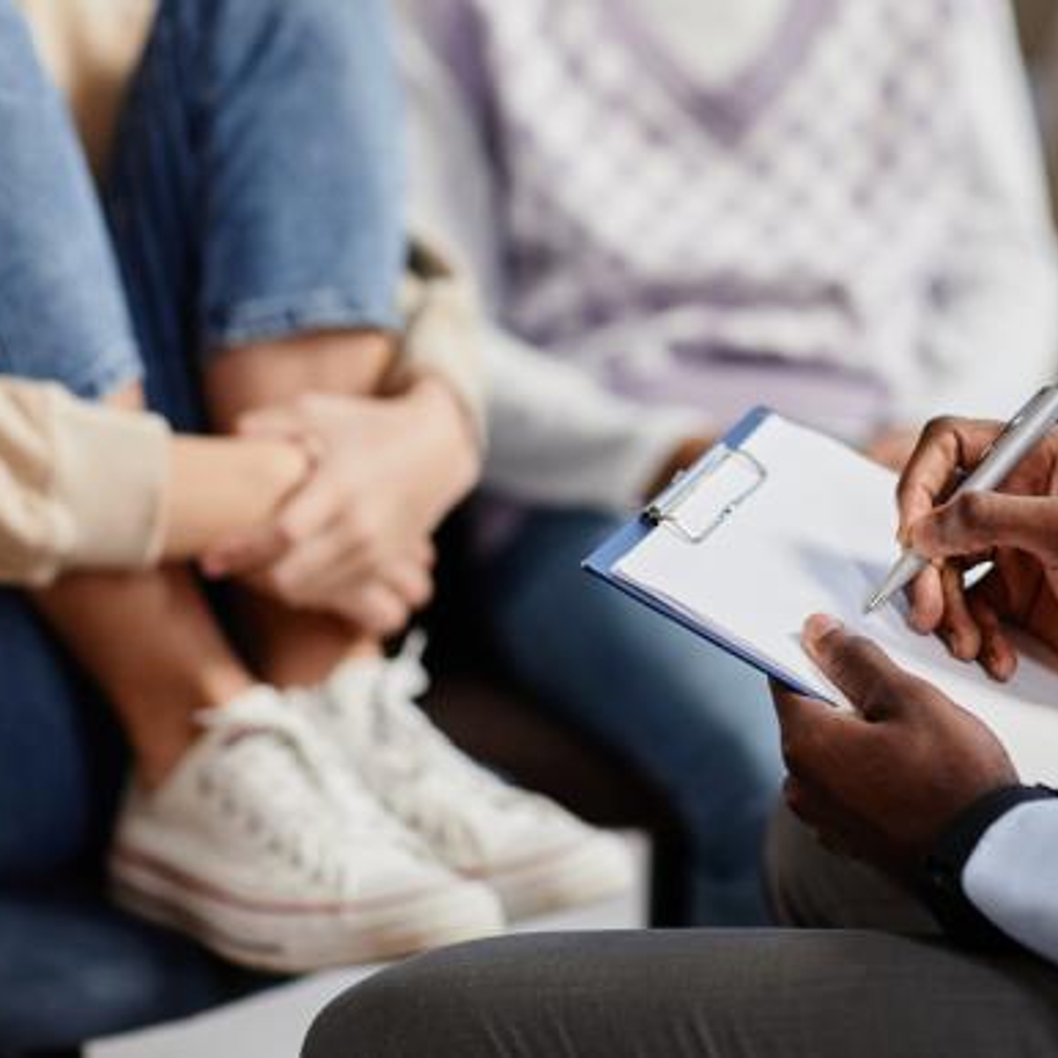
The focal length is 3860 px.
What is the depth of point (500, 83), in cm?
232.3
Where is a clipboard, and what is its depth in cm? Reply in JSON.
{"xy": [837, 546], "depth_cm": 160.2}
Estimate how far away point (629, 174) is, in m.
2.355
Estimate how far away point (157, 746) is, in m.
1.891
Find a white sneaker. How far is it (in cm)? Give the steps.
Location: (283, 853)
Endpoints: (130, 793), (491, 933)
Size in pixels = √((491 - 130)² + (933 - 793)²) = 387 px
Actual size ≈ 18.5 cm
Distance from the camera = focal length · actual size / size in pixels = 3860 · 18.5 / 387 = 184.5 cm
